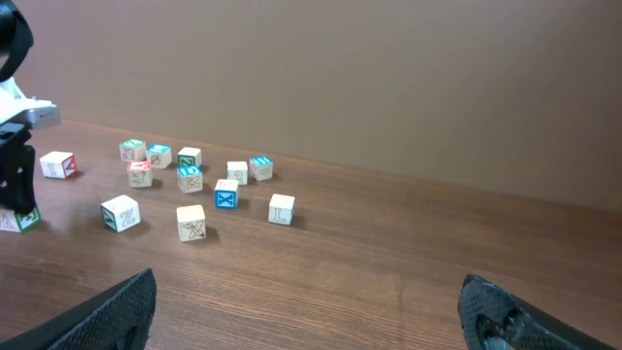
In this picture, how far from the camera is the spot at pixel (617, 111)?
roughly 20.5 inches
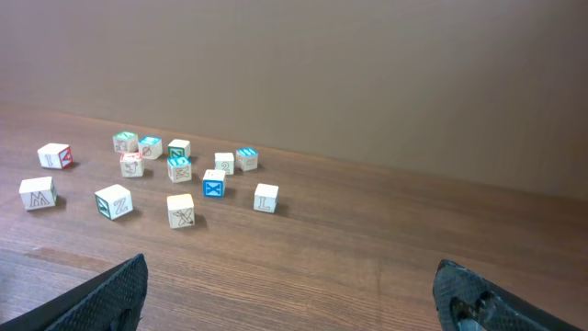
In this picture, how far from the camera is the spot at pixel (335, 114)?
roughly 23.5 inches
